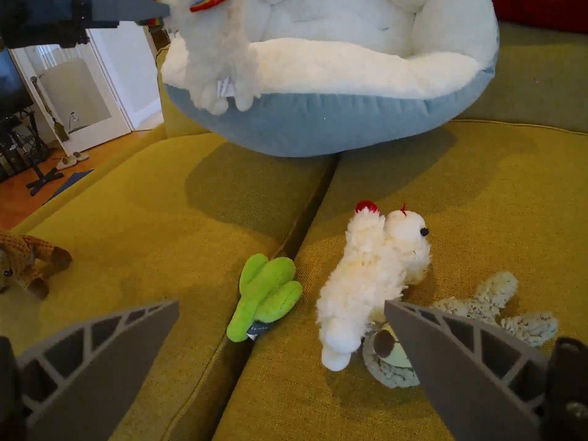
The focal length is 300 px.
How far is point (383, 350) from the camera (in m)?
0.205
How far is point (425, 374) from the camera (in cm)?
8.3
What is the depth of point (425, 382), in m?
0.083
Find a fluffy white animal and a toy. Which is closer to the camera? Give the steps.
Fluffy white animal: pixel (387, 251), depth: about 25.6 cm
Toy: pixel (271, 294), depth: about 31.2 cm
Compare the depths: 25.6 < 31.2
Answer: fluffy white animal
